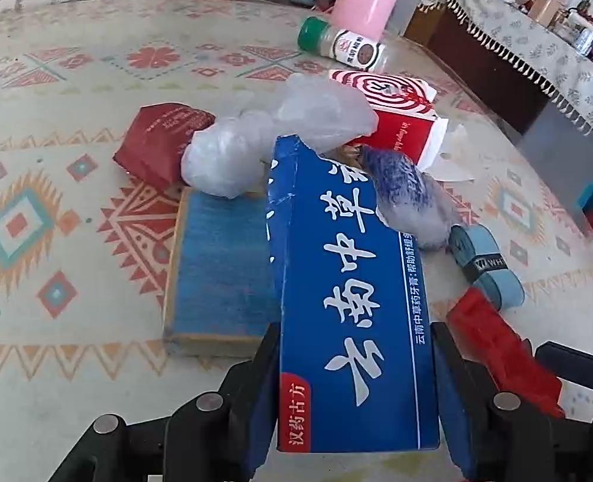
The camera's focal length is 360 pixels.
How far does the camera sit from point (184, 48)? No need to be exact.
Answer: 33 centimeters.
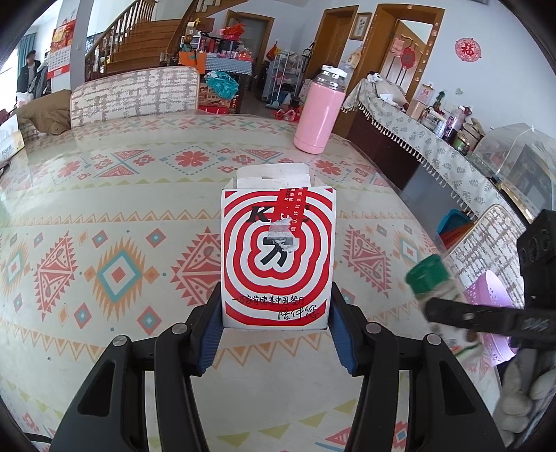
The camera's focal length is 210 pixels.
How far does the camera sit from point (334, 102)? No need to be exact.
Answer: 34 centimeters.
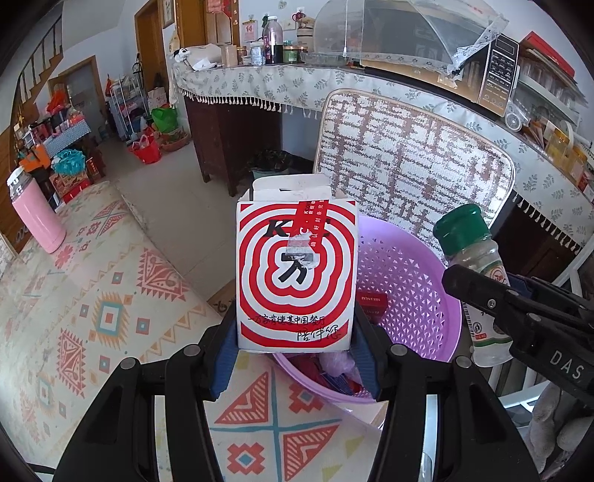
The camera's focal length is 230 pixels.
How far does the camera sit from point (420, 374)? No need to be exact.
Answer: 6 centimeters.
